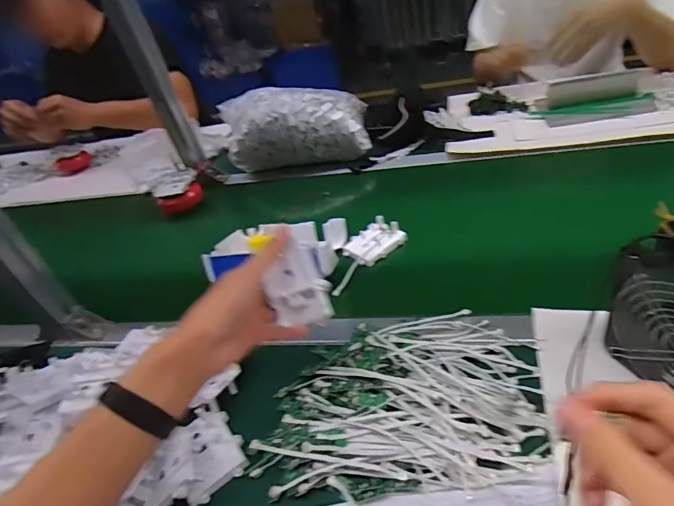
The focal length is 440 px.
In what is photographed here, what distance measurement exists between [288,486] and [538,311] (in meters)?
0.320

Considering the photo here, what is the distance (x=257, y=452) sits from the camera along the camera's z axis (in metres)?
0.449

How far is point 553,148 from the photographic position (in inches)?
32.62

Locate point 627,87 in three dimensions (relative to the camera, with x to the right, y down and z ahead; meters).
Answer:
(0.572, -0.324, 0.833)

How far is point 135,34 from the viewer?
773 mm

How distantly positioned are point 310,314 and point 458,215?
0.750 metres

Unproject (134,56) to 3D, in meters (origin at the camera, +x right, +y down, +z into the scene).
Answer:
(-0.345, -0.338, 0.787)

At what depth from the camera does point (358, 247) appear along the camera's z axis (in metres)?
0.675

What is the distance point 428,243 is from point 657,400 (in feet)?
2.847

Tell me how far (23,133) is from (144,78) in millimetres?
574

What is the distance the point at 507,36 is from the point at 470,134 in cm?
39.3

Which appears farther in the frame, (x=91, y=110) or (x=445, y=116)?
(x=91, y=110)

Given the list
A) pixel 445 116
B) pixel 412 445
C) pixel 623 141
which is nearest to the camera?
pixel 412 445

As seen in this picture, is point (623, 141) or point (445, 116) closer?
point (623, 141)

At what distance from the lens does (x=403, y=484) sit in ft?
1.265

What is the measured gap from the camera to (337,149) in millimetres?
891

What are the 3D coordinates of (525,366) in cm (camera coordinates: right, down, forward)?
(19.9, 11.9, 45.4)

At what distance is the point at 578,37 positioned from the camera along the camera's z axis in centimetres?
79.8

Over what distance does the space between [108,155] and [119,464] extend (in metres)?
1.056

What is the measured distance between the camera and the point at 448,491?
0.375 meters

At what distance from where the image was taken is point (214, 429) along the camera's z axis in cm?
47.1

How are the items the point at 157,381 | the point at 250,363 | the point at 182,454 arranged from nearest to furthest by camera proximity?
the point at 157,381, the point at 182,454, the point at 250,363

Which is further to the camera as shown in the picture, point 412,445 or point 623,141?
point 623,141
